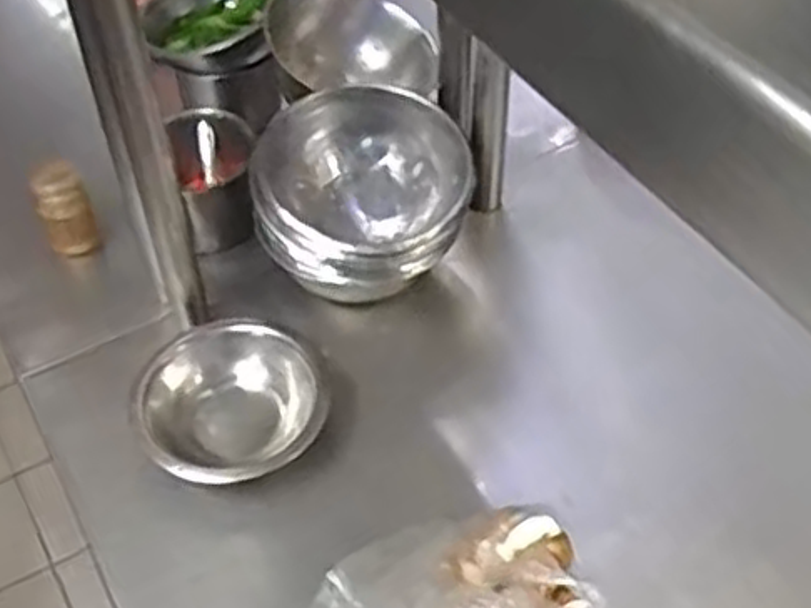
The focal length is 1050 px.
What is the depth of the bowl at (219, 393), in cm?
82.4
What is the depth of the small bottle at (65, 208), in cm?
95.2
